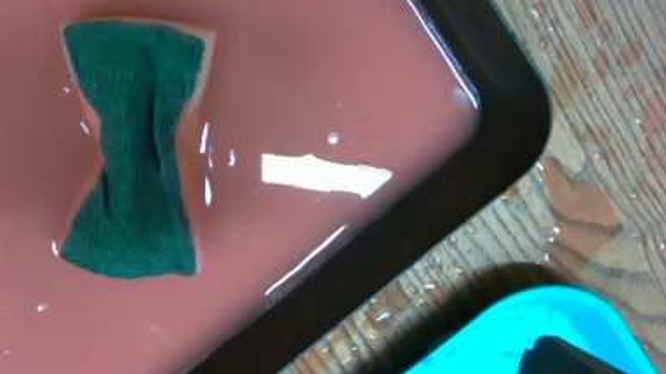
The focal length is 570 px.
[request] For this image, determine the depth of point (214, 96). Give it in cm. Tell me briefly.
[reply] The distance from the camera to point (214, 96) is 21.2 centimeters.
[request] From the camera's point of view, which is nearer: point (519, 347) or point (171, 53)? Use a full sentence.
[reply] Point (519, 347) and point (171, 53) differ in depth, and the closer of them is point (171, 53).
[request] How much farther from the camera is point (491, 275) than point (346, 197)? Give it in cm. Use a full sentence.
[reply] The offset in depth of point (491, 275) relative to point (346, 197) is 3.5 centimeters.
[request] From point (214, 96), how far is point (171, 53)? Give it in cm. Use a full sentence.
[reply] Taking depth into account, point (214, 96) and point (171, 53) are 3.6 centimeters apart.
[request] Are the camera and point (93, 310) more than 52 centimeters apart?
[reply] No.
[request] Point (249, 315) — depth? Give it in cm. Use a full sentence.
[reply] In this image, the depth of point (249, 315) is roughly 23.6 centimeters.
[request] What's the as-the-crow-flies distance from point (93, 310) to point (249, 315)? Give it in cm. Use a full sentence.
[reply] The real-world distance between point (93, 310) and point (249, 315) is approximately 6.4 centimeters.
